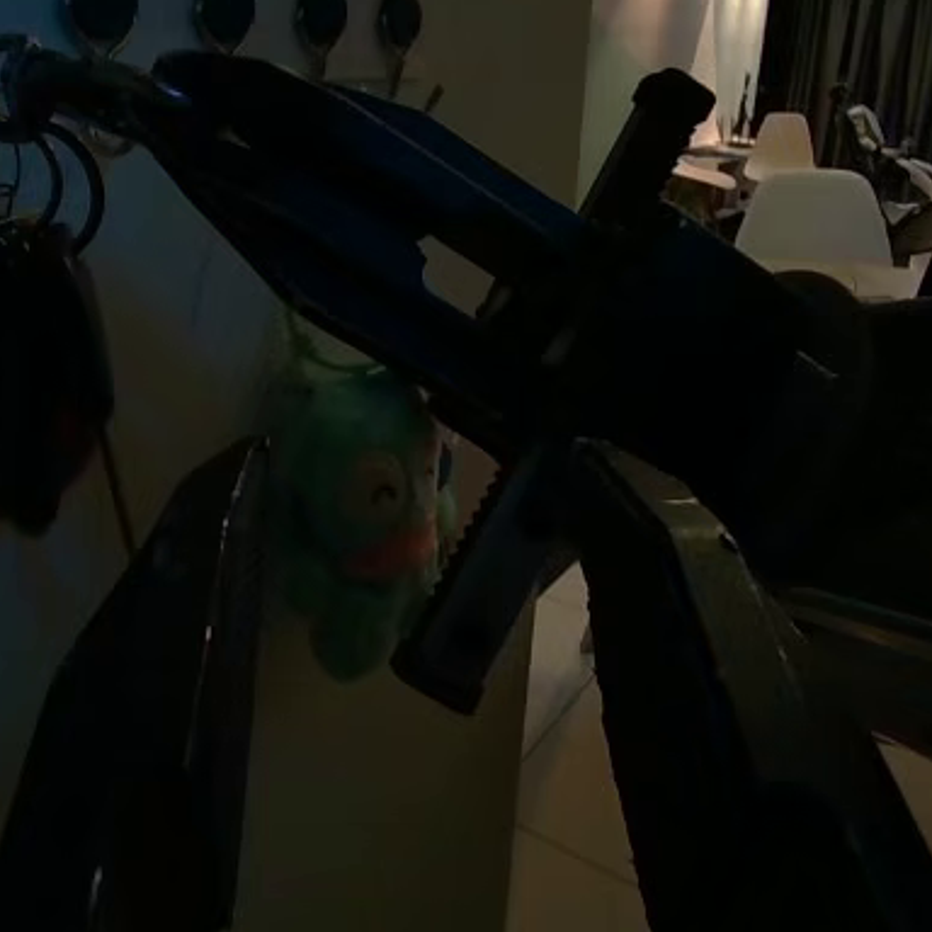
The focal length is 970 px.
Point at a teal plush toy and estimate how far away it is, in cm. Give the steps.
Location: (360, 457)
Endpoints: (360, 367), (360, 675)
Span in the image = 675 - 367 = 308 px
Physical span ≈ 10.1 cm
Depth = focal length * physical span / span in the image = 970 * 10.1 / 308 = 31.8 cm
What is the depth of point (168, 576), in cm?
8.3
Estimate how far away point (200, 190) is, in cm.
14.5
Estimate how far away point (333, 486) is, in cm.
29.9
